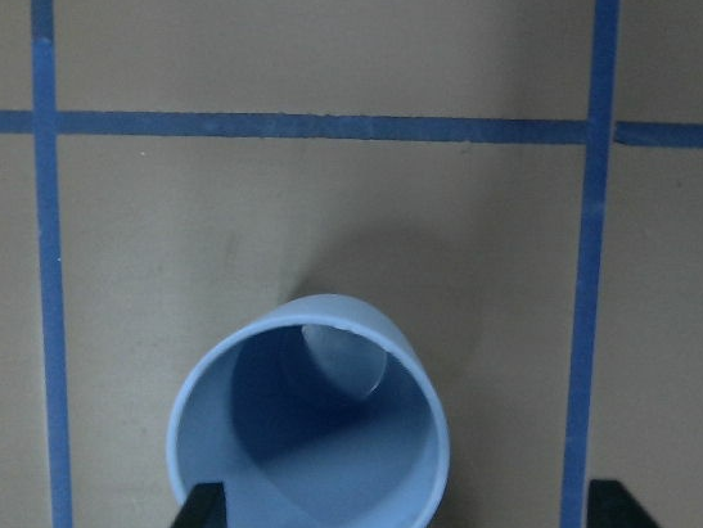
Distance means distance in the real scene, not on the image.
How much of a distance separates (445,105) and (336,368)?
0.123m

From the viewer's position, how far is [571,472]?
0.267 m

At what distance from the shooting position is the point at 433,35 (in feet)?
0.814

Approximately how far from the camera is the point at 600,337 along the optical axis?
10.20 inches

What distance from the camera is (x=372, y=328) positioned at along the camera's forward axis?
166 mm

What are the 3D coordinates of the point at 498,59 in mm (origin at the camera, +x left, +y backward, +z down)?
(-61, -248, -85)

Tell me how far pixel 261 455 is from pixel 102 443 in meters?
0.101

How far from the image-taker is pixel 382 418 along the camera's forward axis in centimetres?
24.5

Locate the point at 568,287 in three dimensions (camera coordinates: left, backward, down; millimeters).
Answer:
(-95, -257, 10)

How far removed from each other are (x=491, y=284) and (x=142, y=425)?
17.1 cm

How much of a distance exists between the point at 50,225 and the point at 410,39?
17.6cm

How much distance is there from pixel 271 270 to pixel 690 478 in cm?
21.1

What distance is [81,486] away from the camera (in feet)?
0.918

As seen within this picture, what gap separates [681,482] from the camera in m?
0.265

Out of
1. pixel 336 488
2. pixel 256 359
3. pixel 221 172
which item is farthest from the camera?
pixel 221 172

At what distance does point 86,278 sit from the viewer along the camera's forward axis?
10.55 inches

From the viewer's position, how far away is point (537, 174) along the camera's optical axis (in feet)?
0.828

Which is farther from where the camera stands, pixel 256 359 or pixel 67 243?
pixel 67 243

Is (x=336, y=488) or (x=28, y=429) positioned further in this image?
(x=28, y=429)

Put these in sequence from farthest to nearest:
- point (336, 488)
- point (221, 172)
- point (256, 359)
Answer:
point (221, 172), point (256, 359), point (336, 488)

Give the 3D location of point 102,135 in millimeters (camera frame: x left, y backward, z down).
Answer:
(108, -260, -56)

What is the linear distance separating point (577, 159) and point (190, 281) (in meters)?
0.176
